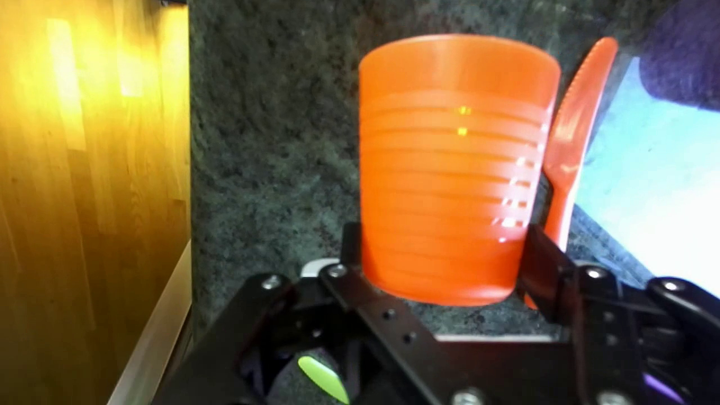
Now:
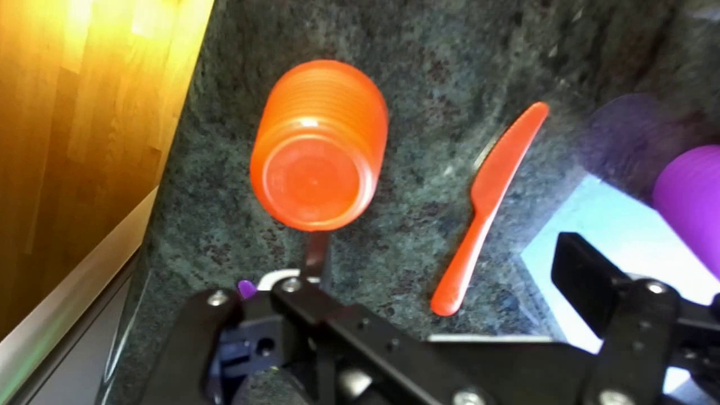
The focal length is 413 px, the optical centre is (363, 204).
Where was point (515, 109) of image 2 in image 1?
[574, 55]
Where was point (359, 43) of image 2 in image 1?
[368, 36]
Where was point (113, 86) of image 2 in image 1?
[121, 152]
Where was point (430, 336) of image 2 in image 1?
[530, 334]
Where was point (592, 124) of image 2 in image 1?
[673, 44]
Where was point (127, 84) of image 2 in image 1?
[133, 146]
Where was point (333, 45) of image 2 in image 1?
[339, 47]
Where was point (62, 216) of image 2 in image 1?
[112, 288]
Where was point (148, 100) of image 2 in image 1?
[157, 155]
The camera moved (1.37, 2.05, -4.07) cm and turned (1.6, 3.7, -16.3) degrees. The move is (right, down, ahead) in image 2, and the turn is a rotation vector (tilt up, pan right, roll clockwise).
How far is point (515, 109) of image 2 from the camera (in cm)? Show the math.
In image 1: (574, 55)
Lens distortion: small
Without the rotation = (574, 55) rotated by (-1.6, -3.7, 16.3) degrees = (570, 131)
Disparity in x = 570 − 515 = 55 px
Pixels from centre = 570 − 363 = 207 px
Depth = (focal length × move right − pixels from centre × move ahead) ÷ disparity = (413 × 1.37 − 207 × (-4.07)) ÷ 55 = (565.81 − (-842.49)) ÷ 55 = 1408.3 ÷ 55 = 25.6 cm
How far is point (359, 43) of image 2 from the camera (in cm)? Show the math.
In image 1: (368, 36)
Lens distortion: small
Without the rotation = (368, 36) rotated by (-1.6, -3.7, 16.3) degrees = (387, 54)
Disparity in x = 387 − 359 = 28 px
Pixels from centre = 387 − 363 = 24 px
Depth = (focal length × move right − pixels from centre × move ahead) ÷ disparity = (413 × 1.37 − 24 × (-4.07)) ÷ 28 = (565.81 − (-97.68)) ÷ 28 = 663.49 ÷ 28 = 23.7 cm
